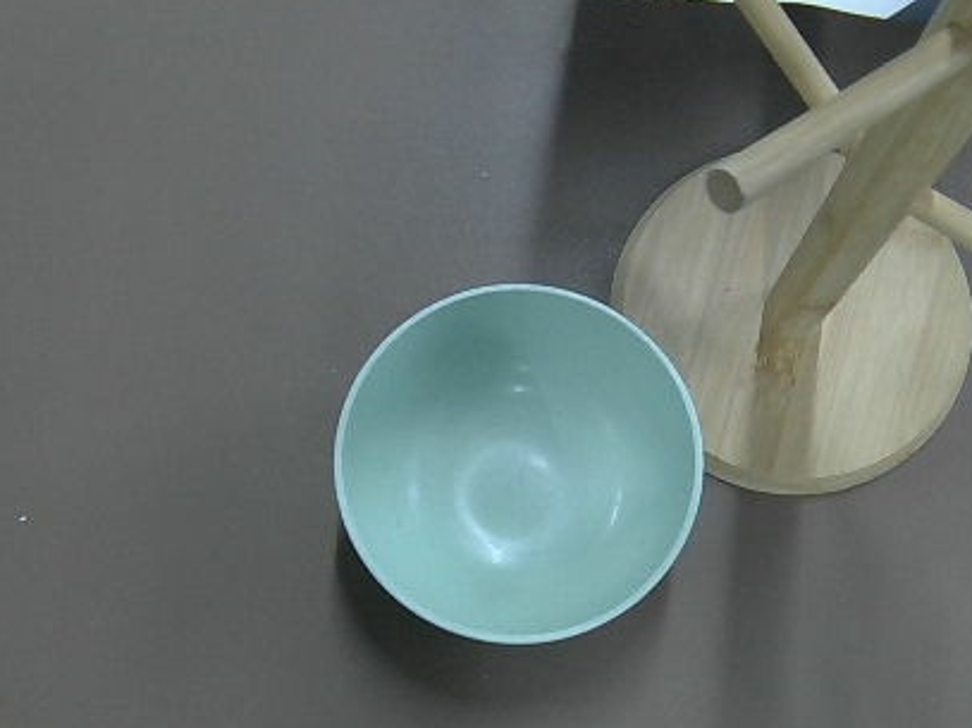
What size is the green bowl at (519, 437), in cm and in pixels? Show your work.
Physical size: about 13.4 cm
Opposite edges: (354, 382), (681, 545)
Size in pixels = sqrt((681 - 354)^2 + (545 - 382)^2) = 365 px
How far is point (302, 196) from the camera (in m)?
0.486
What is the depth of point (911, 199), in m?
0.325
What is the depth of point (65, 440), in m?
0.465
